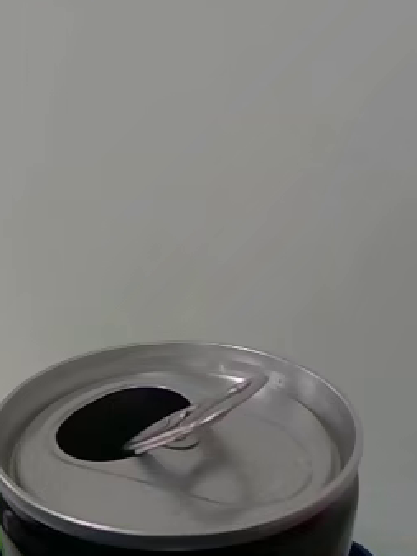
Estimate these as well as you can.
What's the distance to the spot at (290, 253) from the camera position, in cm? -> Somewhere near 26.7 centimetres.
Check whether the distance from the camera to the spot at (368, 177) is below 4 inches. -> no
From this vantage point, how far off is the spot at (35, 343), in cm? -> Depth: 43.2 centimetres.
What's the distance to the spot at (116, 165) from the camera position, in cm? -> It's 31.6 centimetres away.
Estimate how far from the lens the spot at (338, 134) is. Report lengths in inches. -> I'd say 9.2 inches.
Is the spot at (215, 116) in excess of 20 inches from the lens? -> no
